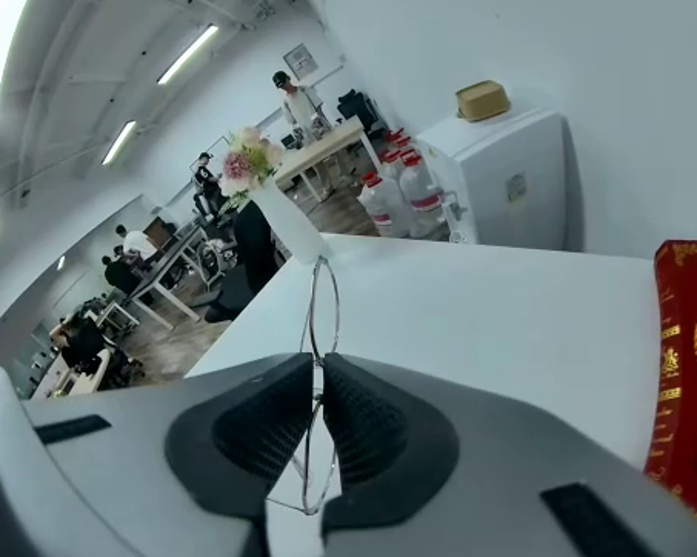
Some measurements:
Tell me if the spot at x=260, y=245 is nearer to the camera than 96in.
Yes
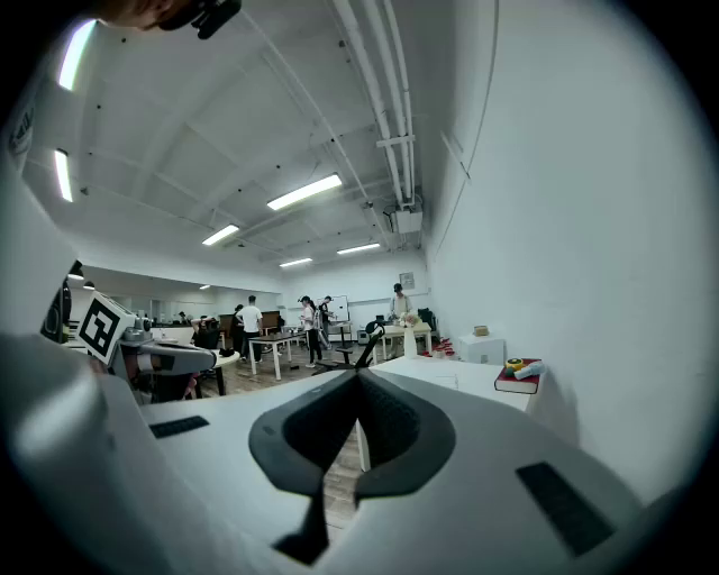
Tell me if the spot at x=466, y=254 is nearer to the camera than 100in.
Yes
